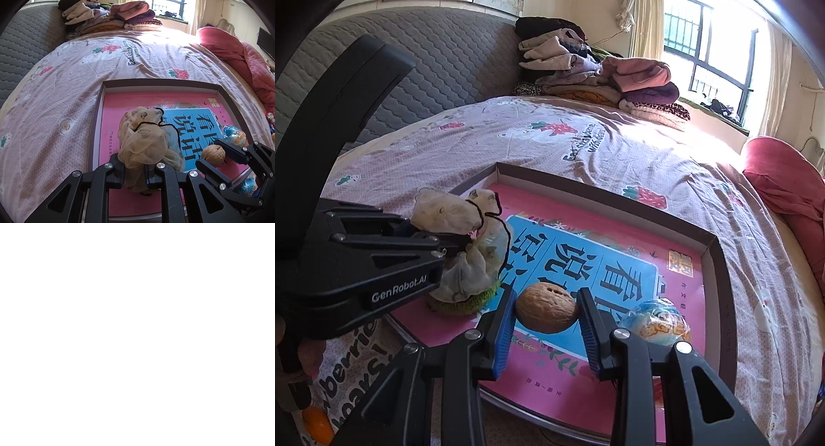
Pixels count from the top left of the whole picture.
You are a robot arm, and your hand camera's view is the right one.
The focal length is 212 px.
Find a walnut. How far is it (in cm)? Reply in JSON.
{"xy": [547, 310], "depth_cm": 9.9}
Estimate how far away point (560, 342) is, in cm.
13.5
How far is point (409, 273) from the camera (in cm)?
7.2
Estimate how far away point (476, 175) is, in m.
0.238
